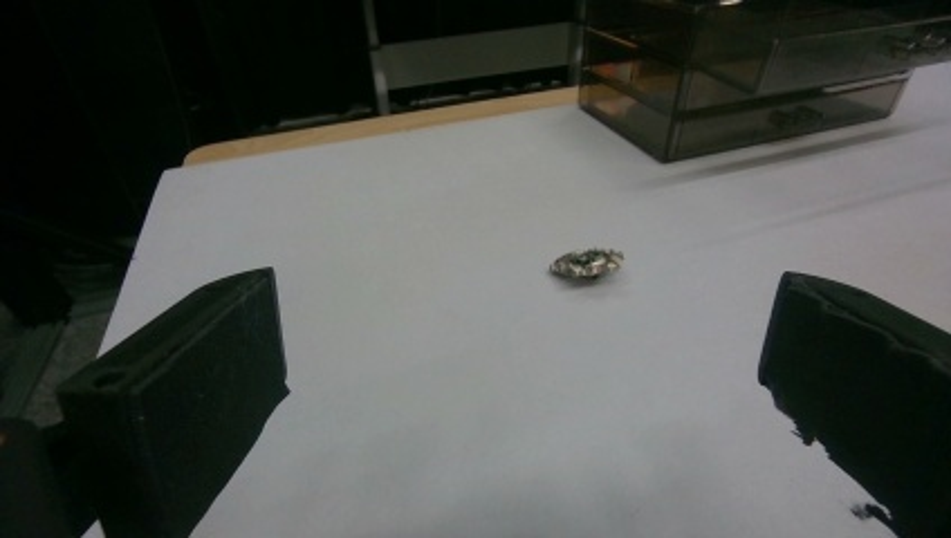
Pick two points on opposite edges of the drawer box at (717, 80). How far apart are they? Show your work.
Actual span: about 26.4 cm
Endpoints: (579, 80), (905, 80)
Span in the image = 905 - 579 = 326 px
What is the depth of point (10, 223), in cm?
113.0
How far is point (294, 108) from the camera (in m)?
2.04
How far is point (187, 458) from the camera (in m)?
0.06
